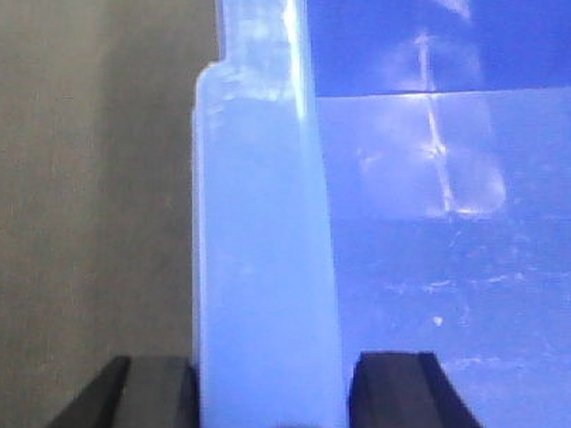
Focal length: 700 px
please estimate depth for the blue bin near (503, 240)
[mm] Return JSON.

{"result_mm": 305}

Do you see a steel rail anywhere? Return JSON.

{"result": false}

